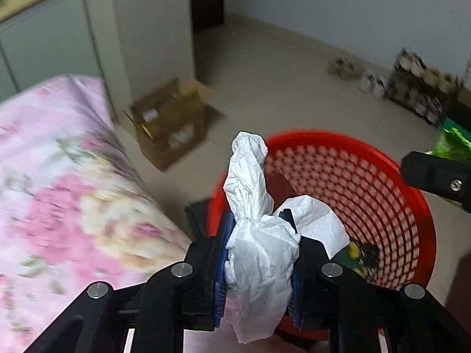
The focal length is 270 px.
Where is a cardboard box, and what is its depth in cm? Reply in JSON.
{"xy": [172, 124], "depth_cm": 99.0}
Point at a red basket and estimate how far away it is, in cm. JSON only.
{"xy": [365, 177], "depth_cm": 28.7}
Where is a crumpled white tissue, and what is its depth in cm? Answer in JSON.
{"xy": [261, 248], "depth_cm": 7.8}
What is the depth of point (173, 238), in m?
0.192
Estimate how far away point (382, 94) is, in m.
1.496
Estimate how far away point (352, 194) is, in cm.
30.9
